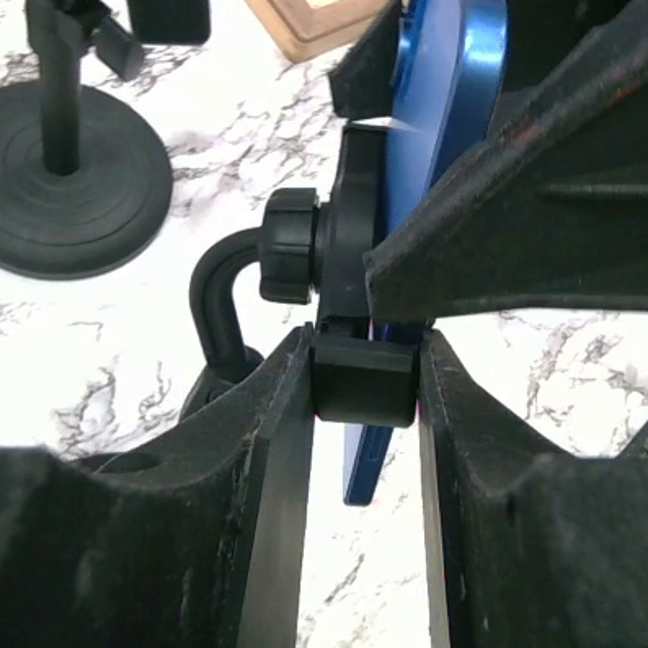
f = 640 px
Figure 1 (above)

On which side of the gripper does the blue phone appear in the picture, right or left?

Right

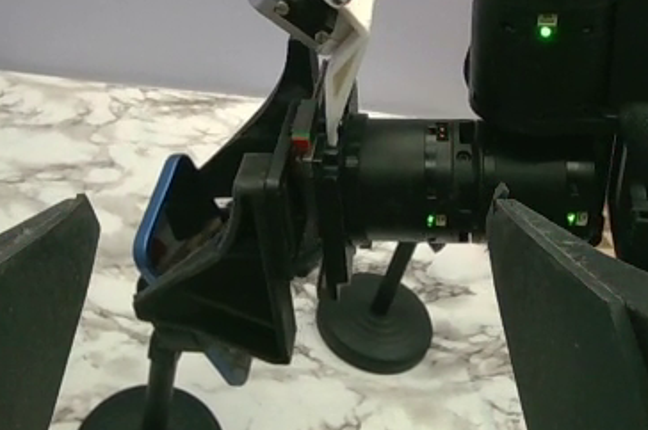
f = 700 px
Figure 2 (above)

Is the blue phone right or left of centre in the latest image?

Left

